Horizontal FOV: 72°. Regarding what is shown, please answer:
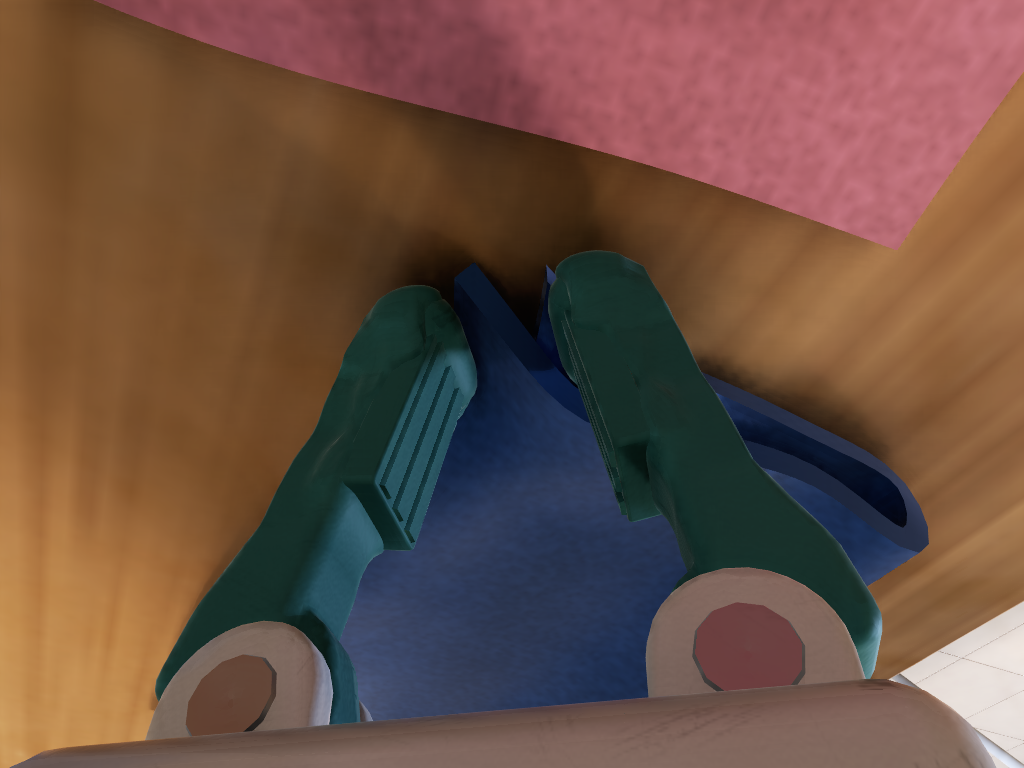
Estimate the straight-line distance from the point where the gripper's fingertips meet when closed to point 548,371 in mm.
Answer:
10

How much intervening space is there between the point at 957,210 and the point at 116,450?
170mm

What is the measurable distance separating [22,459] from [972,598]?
0.24m

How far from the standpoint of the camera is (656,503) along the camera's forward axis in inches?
3.63

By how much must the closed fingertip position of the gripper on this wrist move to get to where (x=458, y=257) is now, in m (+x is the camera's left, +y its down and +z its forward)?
(0.009, -0.012, 0.000)

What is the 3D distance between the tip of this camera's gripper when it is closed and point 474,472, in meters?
0.03

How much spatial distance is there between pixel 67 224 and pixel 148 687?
17.4 centimetres

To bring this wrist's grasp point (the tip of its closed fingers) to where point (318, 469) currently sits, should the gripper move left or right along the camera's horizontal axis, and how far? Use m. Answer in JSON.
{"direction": "left", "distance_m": 0.026}

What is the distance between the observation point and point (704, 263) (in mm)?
123

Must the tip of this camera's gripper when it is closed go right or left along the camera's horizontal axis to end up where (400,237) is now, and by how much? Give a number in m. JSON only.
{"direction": "left", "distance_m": 0.019}

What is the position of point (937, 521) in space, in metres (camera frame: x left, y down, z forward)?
(-0.101, 0.033, 0.169)

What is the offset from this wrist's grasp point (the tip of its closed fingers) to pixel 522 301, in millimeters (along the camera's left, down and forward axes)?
(-2, -5, 6)

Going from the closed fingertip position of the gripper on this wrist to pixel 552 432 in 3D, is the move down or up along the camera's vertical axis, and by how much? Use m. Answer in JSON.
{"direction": "down", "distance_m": 0.019}

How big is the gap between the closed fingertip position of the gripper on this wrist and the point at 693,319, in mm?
34

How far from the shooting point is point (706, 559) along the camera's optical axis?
0.240ft

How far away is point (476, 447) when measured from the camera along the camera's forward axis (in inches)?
5.40

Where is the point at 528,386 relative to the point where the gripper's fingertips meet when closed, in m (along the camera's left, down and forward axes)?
(-0.003, 0.011, 0.002)

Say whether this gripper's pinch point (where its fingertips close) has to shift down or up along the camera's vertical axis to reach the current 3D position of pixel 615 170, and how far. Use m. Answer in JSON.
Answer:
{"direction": "up", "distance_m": 0.023}

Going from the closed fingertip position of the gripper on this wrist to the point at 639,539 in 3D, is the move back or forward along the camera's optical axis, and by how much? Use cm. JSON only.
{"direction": "forward", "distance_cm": 3.7}

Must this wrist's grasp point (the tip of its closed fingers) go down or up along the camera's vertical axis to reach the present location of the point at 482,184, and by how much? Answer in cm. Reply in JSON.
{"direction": "up", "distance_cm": 2.2}
